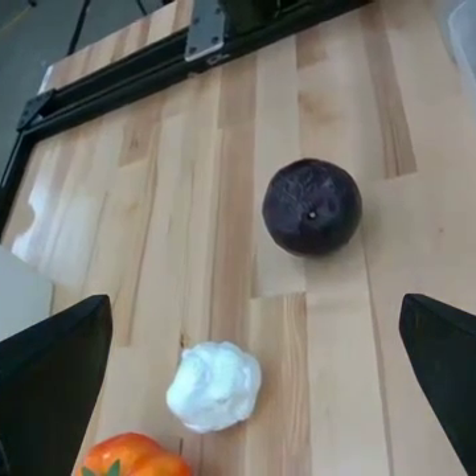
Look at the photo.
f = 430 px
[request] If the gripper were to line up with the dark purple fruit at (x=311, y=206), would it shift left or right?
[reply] Right.
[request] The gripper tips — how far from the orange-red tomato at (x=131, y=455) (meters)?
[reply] 0.188 m.
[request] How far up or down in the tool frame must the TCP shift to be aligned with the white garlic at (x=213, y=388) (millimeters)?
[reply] Down 116 mm.
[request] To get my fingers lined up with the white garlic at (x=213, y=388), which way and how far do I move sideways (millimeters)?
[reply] Left 13 mm.
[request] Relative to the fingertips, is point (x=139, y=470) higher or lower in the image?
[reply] Lower.
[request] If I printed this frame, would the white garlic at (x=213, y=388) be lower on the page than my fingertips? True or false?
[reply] True.
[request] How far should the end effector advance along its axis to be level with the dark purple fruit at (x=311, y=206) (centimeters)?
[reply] 17.3 cm.
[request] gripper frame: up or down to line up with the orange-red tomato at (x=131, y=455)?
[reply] Down.
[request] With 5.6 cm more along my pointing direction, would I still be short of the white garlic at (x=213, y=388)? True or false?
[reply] True.
